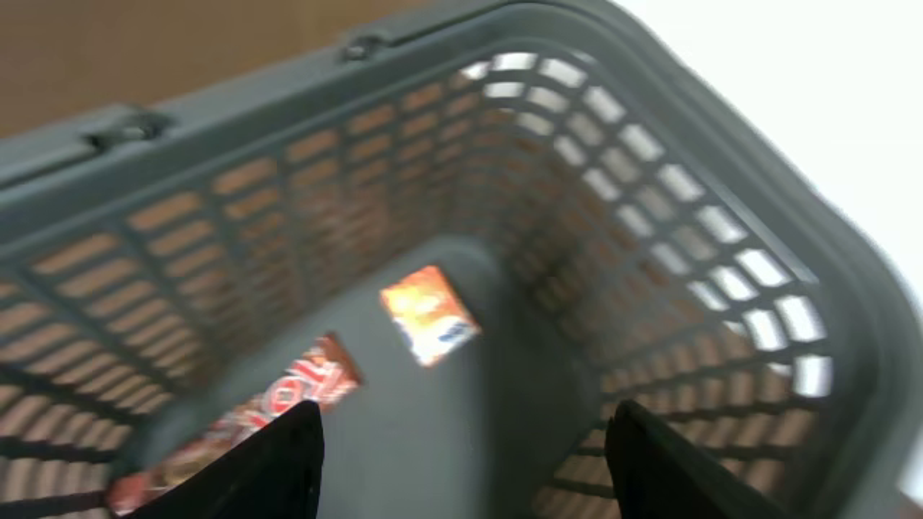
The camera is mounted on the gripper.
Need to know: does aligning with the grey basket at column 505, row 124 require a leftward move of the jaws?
no
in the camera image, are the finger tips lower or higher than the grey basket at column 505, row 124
lower
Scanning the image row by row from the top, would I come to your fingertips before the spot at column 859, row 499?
yes
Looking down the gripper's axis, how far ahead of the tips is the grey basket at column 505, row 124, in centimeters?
27.8 centimeters
